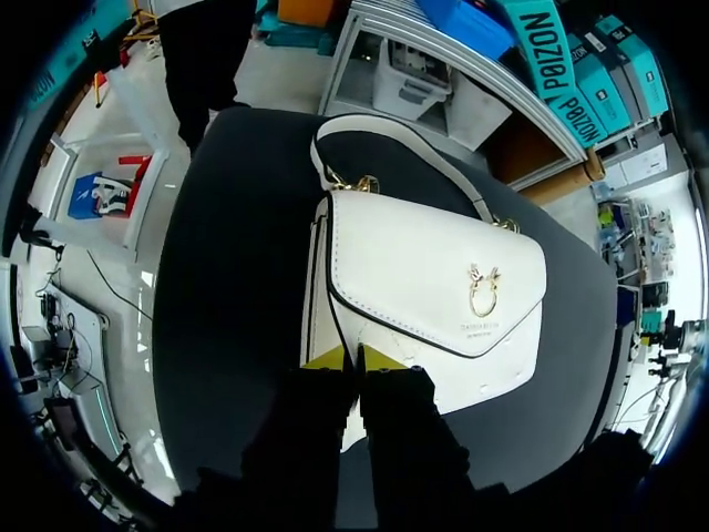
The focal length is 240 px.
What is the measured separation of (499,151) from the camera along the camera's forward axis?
1046mm

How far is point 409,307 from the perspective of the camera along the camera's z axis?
4.71 inches

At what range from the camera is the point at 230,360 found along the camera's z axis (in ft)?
0.450

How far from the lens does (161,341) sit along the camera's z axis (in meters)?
0.122

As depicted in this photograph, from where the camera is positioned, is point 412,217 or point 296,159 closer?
point 412,217

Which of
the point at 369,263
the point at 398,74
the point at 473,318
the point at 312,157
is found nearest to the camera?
the point at 369,263

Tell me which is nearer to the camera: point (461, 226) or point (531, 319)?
point (461, 226)

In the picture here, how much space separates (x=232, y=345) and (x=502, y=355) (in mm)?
218

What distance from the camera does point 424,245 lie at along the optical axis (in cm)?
12.9

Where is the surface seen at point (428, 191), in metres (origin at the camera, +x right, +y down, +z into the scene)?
(0.067, -0.065, 0.197)

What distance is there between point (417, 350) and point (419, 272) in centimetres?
4.8

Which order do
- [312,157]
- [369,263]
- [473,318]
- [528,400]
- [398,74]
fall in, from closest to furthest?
[369,263]
[473,318]
[312,157]
[528,400]
[398,74]

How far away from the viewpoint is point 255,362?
142 millimetres

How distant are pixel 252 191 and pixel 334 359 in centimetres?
13.1

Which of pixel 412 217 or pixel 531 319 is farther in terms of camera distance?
pixel 531 319

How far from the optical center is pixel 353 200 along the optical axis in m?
0.115

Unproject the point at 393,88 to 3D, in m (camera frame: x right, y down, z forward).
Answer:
(0.161, -0.713, 0.748)

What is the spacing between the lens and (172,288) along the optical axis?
0.430ft

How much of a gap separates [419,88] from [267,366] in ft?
3.334

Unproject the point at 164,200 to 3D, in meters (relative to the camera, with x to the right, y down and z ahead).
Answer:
(-0.770, -0.259, 0.695)

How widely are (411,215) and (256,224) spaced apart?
4.12 inches

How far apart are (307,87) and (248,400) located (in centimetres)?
123.6

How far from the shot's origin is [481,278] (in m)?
0.144
